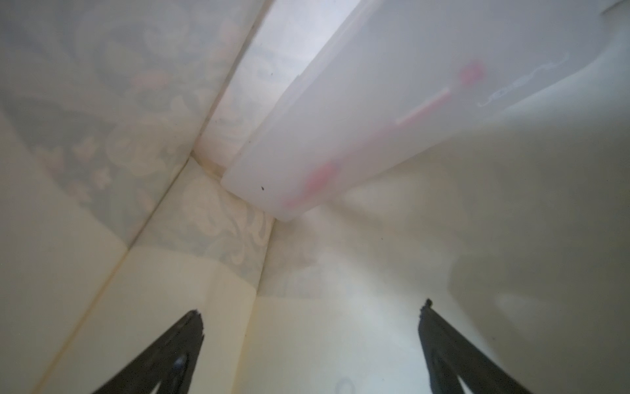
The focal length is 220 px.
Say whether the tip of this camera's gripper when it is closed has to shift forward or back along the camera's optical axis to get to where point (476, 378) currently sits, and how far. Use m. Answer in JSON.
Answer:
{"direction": "back", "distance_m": 0.031}

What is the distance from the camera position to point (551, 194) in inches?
3.87

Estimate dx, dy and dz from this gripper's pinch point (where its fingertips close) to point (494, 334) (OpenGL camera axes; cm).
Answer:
(9.0, -1.3, -1.3)

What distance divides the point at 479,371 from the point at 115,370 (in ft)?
0.56

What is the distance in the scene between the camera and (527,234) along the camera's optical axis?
0.10 meters

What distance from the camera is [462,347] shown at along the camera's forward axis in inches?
2.80

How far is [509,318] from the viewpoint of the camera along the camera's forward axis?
105 mm

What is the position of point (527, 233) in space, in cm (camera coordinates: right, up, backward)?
(10.2, -1.7, -10.3)

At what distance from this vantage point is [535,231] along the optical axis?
101 mm

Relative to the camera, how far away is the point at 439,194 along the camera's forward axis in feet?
0.43

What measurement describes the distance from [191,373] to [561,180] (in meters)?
0.17

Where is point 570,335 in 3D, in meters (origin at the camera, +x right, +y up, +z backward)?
(0.106, -0.053, -0.090)

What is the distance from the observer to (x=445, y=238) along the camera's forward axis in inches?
5.03

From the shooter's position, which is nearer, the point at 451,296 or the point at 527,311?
the point at 527,311

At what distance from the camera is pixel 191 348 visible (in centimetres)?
8.7

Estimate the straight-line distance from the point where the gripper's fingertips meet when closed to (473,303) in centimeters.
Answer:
8.7

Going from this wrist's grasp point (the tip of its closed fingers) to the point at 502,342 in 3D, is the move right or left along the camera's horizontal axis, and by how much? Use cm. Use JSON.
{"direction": "right", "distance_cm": 9.1}

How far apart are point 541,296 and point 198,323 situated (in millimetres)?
150

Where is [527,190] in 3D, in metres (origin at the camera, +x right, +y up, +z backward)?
(0.102, 0.002, -0.104)

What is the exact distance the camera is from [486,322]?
0.364ft

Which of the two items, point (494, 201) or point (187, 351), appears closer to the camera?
point (187, 351)

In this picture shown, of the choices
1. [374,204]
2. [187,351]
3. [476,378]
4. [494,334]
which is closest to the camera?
[476,378]

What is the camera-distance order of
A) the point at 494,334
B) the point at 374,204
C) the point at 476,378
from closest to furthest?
1. the point at 476,378
2. the point at 494,334
3. the point at 374,204

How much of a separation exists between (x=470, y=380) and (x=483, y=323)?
61 mm

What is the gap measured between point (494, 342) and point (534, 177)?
76 mm

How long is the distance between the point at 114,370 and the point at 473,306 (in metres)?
0.20
